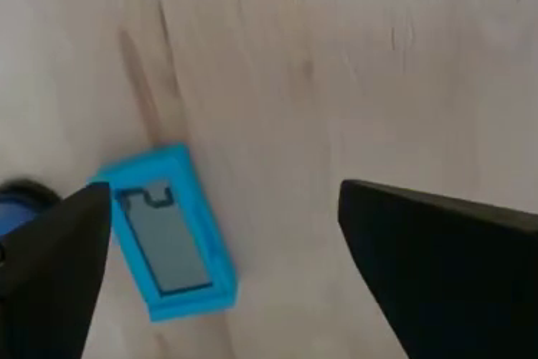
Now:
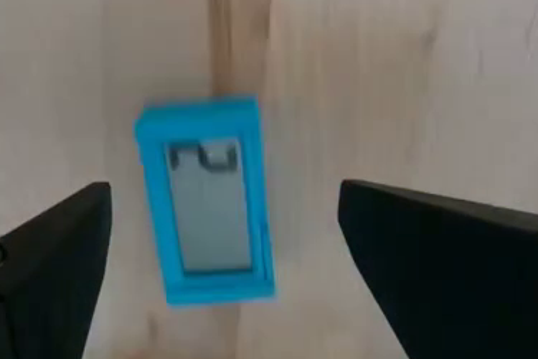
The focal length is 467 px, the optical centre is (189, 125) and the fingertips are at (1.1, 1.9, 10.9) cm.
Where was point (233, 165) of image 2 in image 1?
[171, 201]
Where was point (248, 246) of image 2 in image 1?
[203, 265]
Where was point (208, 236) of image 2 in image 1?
[171, 260]
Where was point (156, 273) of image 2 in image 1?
[137, 296]
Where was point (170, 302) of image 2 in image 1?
[153, 318]
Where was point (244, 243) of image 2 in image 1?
[200, 263]
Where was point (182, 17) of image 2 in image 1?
[112, 90]
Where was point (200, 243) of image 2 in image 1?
[166, 267]
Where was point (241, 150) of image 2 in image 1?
[173, 188]
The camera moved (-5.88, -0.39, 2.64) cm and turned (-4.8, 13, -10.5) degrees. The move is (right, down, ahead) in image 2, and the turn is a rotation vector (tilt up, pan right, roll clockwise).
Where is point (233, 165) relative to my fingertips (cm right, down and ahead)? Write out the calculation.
Same point in image 1: (171, 201)
Lens distortion: small
Without the rotation = (171, 201) rotated by (4.8, -13, 10.5) degrees = (53, 149)
Disparity in x = 53 - 233 = -180 px
Pixels from centre = 53 - 189 = -136 px
Depth = (focal length * move right - pixels from centre * move ahead) / disparity = (467 * (-5.88) - (-136) * 2.64) / (-180) = (-2745.96 - (-359.04)) / (-180) = -2386.92 / (-180) = 13.3 cm
Right of the camera = (x - centre x) * depth / focal length = (233 - 189) * 13.3 / 467 = 1.3 cm
Down from the camera = (y - centre y) * depth / focal length = (165 - 125) * 13.3 / 467 = 1.1 cm
Offset = (right, down, depth) - fingertips = (1.3, 1.1, 13.3) - (1.1, 1.9, 10.9) = (0.2, -0.8, 2.4) cm
If I closed now, would that point be between the fingertips? no
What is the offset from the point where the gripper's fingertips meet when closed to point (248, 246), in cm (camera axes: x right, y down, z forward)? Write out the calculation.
Same point in image 1: (203, 265)
Lens distortion: small
Without the rotation = (203, 265) rotated by (4.8, -13, 10.5) degrees = (75, 217)
Disparity in x = 75 - 248 = -173 px
Pixels from centre = 75 - 189 = -114 px
Depth = (focal length * move right - pixels from centre * move ahead) / disparity = (467 * (-5.88) - (-114) * 2.64) / (-173) = (-2745.96 - (-300.96)) / (-173) = -2445 / (-173) = 14.1 cm
Right of the camera = (x - centre x) * depth / focal length = (248 - 189) * 14.1 / 467 = 1.8 cm
Down from the camera = (y - centre y) * depth / focal length = (246 - 125) * 14.1 / 467 = 3.7 cm
Offset = (right, down, depth) - fingertips = (1.8, 3.7, 14.1) - (1.1, 1.9, 10.9) = (0.7, 1.8, 3.2) cm
If I closed now, would that point be between the fingertips? no
